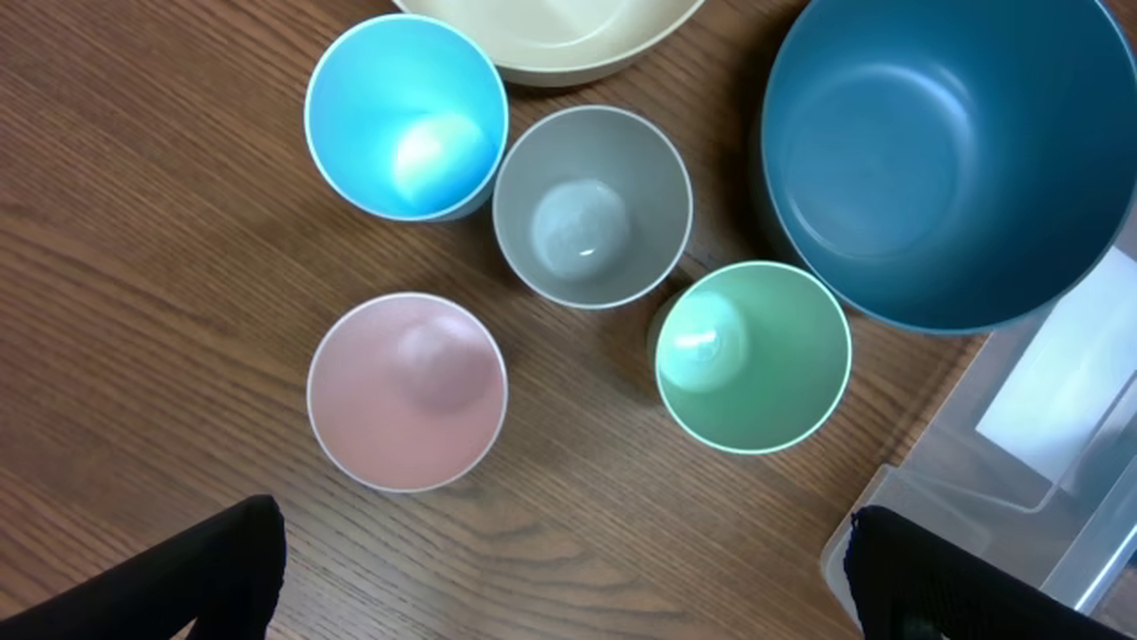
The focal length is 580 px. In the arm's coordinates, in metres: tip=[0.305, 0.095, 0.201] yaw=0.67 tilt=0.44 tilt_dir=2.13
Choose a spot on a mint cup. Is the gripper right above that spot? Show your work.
Mint cup: pixel (755, 356)
Going straight down, the gripper lands at: (549, 377)
Gap right in the picture ≈ 0.106 m
Gap up in the picture ≈ 0.013 m
Picture right, in the arm's axes = (cos(yaw), sin(yaw)) = (cos(0.67), sin(0.67)) = (0.784, 0.621)
Picture up, in the arm's axes = (-sin(yaw), cos(yaw)) = (-0.621, 0.784)
Move = gap right * picture right + gap up * picture up = 0.106 * (0.784, 0.621) + 0.013 * (-0.621, 0.784) = (0.075, 0.076) m
Target = tip + move = (0.305, 0.095) + (0.075, 0.076) = (0.380, 0.171) m
Length of the move = sqrt(0.075^2 + 0.076^2) = 0.107 m
Lined up (within 0.02 m)? 0.107 >= 0.02, so no
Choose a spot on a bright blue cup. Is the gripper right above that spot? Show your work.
Bright blue cup: pixel (405, 116)
Going straight down, the gripper lands at: (549, 377)
Gap right in the picture ≈ -0.073 m
Gap up in the picture ≈ 0.130 m
Picture right, in the arm's axes = (cos(yaw), sin(yaw)) = (cos(0.67), sin(0.67)) = (0.784, 0.621)
Picture up, in the arm's axes = (-sin(yaw), cos(yaw)) = (-0.621, 0.784)
Move = gap right * picture right + gap up * picture up = -0.073 * (0.784, 0.621) + 0.130 * (-0.621, 0.784) = (-0.138, 0.057) m
Target = tip + move = (0.305, 0.095) + (-0.138, 0.057) = (0.167, 0.152) m
Length of the move = sqrt((-0.138)^2 + 0.057^2) = 0.149 m
Lined up (within 0.02 m)? 0.149 >= 0.02, so no
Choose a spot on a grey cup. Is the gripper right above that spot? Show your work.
Grey cup: pixel (592, 203)
Going straight down, the gripper lands at: (549, 377)
Gap right in the picture ≈ 0.021 m
Gap up in the picture ≈ 0.091 m
Picture right, in the arm's axes = (cos(yaw), sin(yaw)) = (cos(0.67), sin(0.67)) = (0.784, 0.621)
Picture up, in the arm's axes = (-sin(yaw), cos(yaw)) = (-0.621, 0.784)
Move = gap right * picture right + gap up * picture up = 0.021 * (0.784, 0.621) + 0.091 * (-0.621, 0.784) = (-0.040, 0.084) m
Target = tip + move = (0.305, 0.095) + (-0.040, 0.084) = (0.265, 0.179) m
Length of the move = sqrt((-0.040)^2 + 0.084^2) = 0.093 m
Lined up (within 0.02 m)? 0.093 >= 0.02, so no
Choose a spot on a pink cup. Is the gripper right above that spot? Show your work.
Pink cup: pixel (405, 392)
Going straight down, the gripper lands at: (549, 377)
Gap right in the picture ≈ -0.073 m
Gap up in the picture ≈ -0.007 m
Picture right, in the arm's axes = (cos(yaw), sin(yaw)) = (cos(0.67), sin(0.67)) = (0.784, 0.621)
Picture up, in the arm's axes = (-sin(yaw), cos(yaw)) = (-0.621, 0.784)
Move = gap right * picture right + gap up * picture up = -0.073 * (0.784, 0.621) + (-0.007) * (-0.621, 0.784) = (-0.053, -0.051) m
Target = tip + move = (0.305, 0.095) + (-0.053, -0.051) = (0.252, 0.044) m
Length of the move = sqrt((-0.053)^2 + (-0.051)^2) = 0.074 m
Lined up (within 0.02 m)? 0.074 >= 0.02, so no
